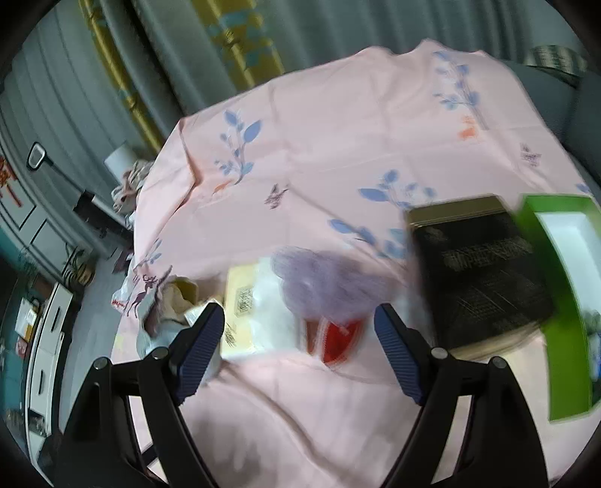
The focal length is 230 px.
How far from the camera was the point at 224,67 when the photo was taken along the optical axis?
0.713 meters

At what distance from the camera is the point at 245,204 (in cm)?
45.8

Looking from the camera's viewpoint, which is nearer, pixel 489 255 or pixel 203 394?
pixel 489 255

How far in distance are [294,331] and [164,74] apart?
117.8cm

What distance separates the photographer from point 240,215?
44.2 cm

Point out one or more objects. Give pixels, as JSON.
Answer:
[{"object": "grey sofa", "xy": [586, 124]}]

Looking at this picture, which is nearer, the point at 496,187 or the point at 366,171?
the point at 496,187

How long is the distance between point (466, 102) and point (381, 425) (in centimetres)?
58.6

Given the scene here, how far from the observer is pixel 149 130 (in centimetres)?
83.1

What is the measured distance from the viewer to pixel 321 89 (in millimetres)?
438

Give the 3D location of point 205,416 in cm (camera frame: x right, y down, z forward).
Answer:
(-11.8, 20.9, 20.8)

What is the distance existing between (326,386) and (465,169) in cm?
41.1

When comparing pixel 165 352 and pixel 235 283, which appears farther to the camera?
pixel 235 283

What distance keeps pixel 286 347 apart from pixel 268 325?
1.12 inches

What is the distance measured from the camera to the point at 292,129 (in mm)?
480

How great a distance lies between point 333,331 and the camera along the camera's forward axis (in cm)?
20.1

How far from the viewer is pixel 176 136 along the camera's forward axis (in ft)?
1.788

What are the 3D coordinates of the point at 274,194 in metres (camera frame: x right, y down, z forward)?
(-0.053, -0.100, 0.437)
